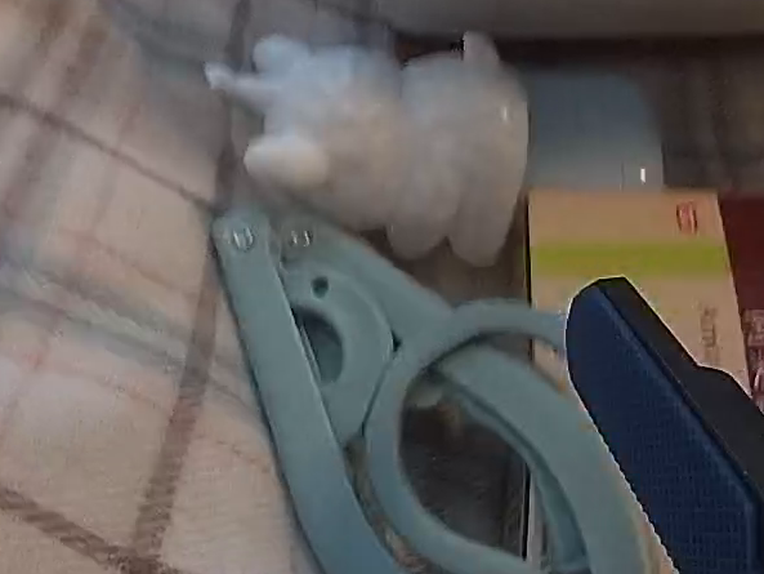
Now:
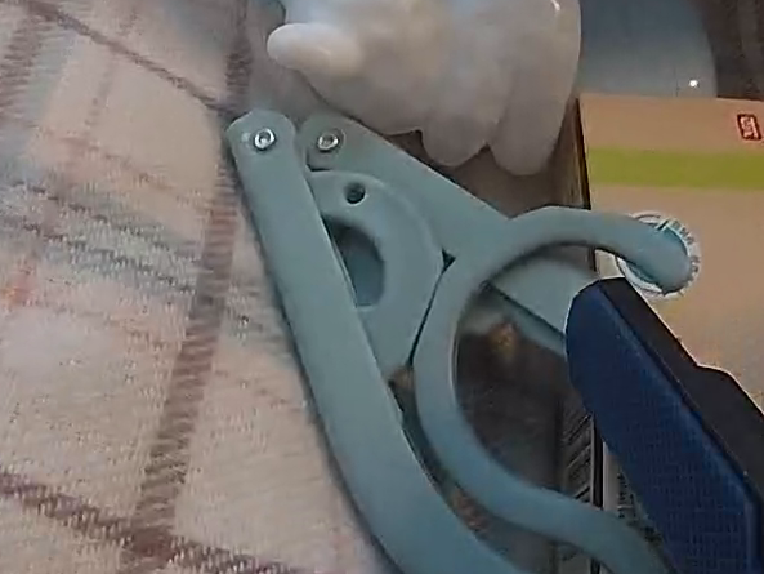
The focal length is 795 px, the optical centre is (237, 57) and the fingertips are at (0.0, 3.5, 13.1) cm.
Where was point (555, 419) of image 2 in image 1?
[501, 481]
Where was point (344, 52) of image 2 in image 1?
[312, 165]
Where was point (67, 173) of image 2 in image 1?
[76, 264]
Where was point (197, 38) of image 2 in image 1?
[188, 142]
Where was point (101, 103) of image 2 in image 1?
[104, 204]
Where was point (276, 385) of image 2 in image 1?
[248, 446]
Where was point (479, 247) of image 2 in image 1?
[425, 334]
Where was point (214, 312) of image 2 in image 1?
[199, 383]
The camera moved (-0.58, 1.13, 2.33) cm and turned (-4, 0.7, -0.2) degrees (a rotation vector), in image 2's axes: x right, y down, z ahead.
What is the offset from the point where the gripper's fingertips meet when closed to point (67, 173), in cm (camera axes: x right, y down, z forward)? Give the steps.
Match in image 1: (76, 264)
Lens distortion: too large to triangulate
Depth by eye ≈ 13.2 cm
Right of the camera = (x − centre x) × depth ÷ focal length = (67 − 237) × 13.2 ÷ 795 = -2.8 cm
Down from the camera = (y − centre y) × depth ÷ focal length = (173 − 57) × 13.2 ÷ 795 = 1.9 cm
Offset = (right, down, depth) − fingertips = (-2.8, 1.9, 13.2) − (0.0, 3.5, 13.1) = (-2.8, -1.6, 0.1) cm
Between the fingers? maybe
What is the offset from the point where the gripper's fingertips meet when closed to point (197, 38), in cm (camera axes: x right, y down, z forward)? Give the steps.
Match in image 1: (188, 142)
Lens distortion: small
Without the rotation = (188, 142) rotated by (4, -0.7, 0.2) degrees = (178, 86)
Parallax in y = 86 − 38 = 48 px
Pixels from centre = 86 − 57 = 29 px
Depth = (focal length × move down − pixels from centre × move ahead) ÷ parallax = (795 × 1.13 − 29 × 2.33) ÷ 48 = (898.35 − 67.57) ÷ 48 = 830.78 ÷ 48 = 17.3 cm
Right of the camera = (x − centre x) × depth ÷ focal length = (197 − 237) × 17.3 ÷ 795 = -0.9 cm
Down from the camera = (y − centre y) × depth ÷ focal length = (38 − 57) × 17.3 ÷ 795 = -0.4 cm
Offset = (right, down, depth) − fingertips = (-0.9, -0.4, 17.3) − (0.0, 3.5, 13.1) = (-0.9, -3.9, 4.2) cm
Between the fingers? no
